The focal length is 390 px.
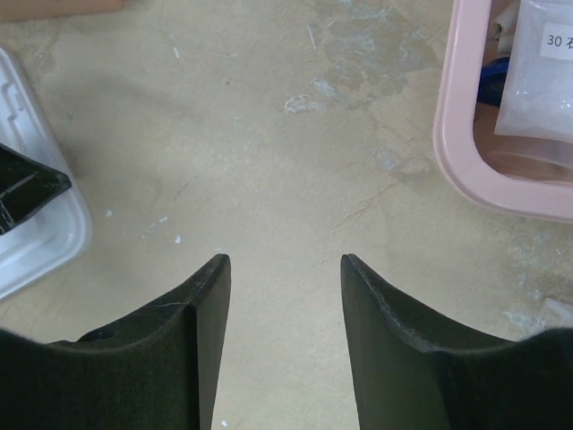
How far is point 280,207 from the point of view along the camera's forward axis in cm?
31.3

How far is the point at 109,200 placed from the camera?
347 mm

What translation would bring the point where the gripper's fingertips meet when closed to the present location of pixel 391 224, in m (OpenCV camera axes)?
(0.080, -0.011, 0.144)

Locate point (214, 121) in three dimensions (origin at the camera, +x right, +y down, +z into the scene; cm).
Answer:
(-5.9, -7.7, 32.1)

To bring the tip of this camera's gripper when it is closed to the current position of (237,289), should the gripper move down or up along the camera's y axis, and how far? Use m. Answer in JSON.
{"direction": "down", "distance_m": 0.045}

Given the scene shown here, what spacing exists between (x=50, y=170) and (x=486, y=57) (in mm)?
328

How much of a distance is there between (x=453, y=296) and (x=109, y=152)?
0.309 meters

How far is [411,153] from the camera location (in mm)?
288

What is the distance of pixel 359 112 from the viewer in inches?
11.59

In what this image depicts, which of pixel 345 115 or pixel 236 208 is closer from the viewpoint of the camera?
pixel 345 115

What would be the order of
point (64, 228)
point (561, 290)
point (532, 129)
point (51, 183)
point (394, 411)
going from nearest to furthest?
1. point (394, 411)
2. point (532, 129)
3. point (561, 290)
4. point (51, 183)
5. point (64, 228)

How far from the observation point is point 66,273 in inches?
14.26

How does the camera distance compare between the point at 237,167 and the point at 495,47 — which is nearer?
the point at 495,47

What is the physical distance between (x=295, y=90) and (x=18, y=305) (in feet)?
1.103

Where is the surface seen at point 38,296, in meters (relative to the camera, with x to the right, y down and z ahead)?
(-0.238, 0.079, 0.371)

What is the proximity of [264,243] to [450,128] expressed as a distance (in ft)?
0.647

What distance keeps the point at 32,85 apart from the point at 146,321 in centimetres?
37.2

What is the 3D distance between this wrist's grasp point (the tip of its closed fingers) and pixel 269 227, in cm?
16.7

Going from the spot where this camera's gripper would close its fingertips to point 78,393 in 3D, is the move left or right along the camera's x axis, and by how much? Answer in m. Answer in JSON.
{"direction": "left", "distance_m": 0.026}

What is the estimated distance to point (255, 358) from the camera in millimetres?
325

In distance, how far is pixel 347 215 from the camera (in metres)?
0.301

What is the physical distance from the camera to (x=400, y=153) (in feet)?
0.950

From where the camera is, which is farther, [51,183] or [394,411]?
[51,183]

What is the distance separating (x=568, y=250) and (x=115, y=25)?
1.311 feet

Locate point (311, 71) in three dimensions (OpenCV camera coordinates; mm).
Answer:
(19, -111, 301)

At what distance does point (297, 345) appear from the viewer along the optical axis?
31.6cm

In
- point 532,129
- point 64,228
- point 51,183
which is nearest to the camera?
point 532,129
